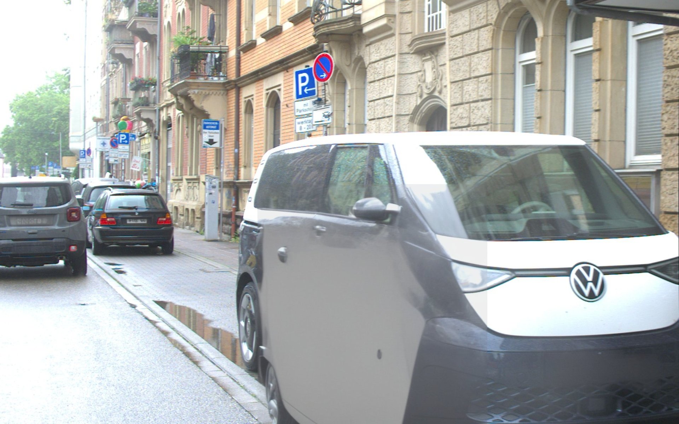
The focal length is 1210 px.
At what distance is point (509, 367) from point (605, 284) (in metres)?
0.72

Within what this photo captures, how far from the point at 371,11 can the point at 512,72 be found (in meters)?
6.05

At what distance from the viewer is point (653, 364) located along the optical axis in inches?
254

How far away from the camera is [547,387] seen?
20.8 ft

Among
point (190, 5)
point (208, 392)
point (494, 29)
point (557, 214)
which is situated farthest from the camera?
point (190, 5)

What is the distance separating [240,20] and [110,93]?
46.5 meters

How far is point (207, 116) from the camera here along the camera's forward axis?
1354 inches

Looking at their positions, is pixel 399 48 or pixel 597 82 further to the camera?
pixel 399 48

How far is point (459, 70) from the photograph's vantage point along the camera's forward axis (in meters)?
16.7

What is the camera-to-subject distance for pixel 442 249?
6601mm

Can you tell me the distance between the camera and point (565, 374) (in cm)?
617

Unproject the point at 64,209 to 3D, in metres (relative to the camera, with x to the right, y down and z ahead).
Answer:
(-4.35, 0.02, 19.30)

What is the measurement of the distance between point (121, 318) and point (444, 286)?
8155 mm

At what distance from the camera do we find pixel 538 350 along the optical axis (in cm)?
629

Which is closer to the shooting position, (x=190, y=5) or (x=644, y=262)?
(x=644, y=262)

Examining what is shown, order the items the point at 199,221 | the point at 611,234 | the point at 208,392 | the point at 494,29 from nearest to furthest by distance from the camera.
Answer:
the point at 611,234, the point at 208,392, the point at 494,29, the point at 199,221

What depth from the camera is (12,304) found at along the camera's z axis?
15.7 m

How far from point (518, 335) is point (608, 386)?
0.54 metres

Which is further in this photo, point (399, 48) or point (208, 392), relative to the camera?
point (399, 48)

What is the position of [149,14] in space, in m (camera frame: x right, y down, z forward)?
(-7.40, -7.58, 47.86)

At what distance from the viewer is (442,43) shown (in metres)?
17.4

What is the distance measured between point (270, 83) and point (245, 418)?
21577 mm

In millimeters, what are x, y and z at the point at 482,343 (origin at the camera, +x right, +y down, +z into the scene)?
(762, 710, 6347)
